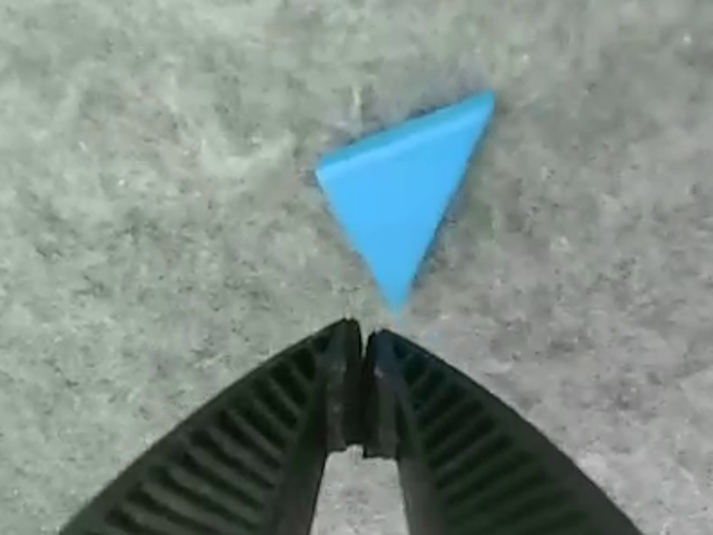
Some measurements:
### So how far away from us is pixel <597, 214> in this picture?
Depth: 16.0 cm.

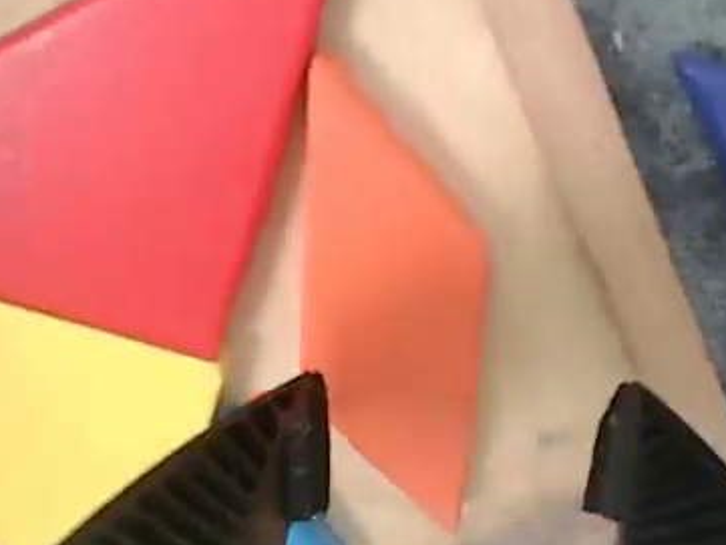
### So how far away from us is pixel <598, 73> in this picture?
Depth: 11.9 cm.

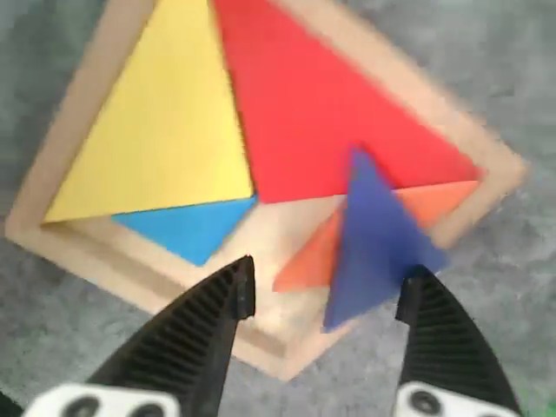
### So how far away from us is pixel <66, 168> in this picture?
Depth: 13.1 cm.

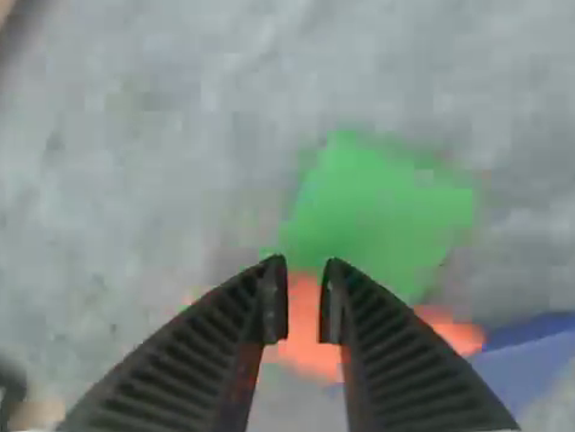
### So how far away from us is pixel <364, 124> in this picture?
Depth: 12.4 cm.

